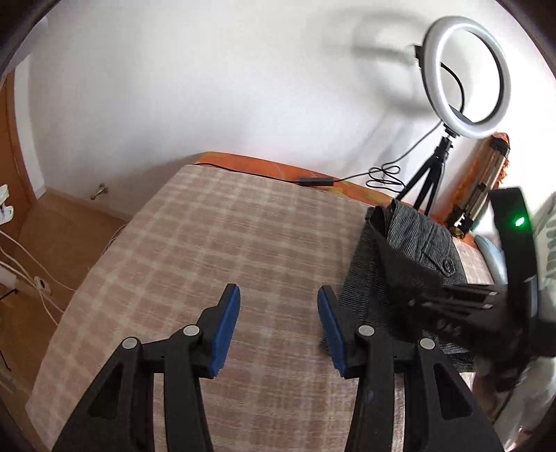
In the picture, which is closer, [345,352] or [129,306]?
[345,352]

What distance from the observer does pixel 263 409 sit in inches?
5.36

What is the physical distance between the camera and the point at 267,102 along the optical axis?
1.231 feet

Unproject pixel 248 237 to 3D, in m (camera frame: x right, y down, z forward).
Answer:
(-0.036, 0.003, 0.277)

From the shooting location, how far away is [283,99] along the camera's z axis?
1.200ft

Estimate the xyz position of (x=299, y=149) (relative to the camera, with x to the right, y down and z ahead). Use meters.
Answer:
(0.049, -0.185, 0.437)

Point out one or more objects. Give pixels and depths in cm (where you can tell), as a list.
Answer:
- small tripod (429, 181): 35.8 cm
- ring light (466, 75)

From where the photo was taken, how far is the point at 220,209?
30.6 cm

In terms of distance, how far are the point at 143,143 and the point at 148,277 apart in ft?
1.493

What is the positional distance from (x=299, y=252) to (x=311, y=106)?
296mm

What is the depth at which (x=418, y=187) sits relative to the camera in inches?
17.08

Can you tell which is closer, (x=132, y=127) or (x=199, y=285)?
(x=199, y=285)

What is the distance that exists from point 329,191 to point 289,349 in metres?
0.318

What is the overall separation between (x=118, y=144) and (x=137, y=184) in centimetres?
15.1

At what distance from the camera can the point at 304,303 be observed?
22.2 centimetres

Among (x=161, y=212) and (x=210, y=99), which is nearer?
(x=161, y=212)

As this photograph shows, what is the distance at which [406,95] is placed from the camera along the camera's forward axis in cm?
30.4

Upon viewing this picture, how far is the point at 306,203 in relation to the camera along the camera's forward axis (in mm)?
355
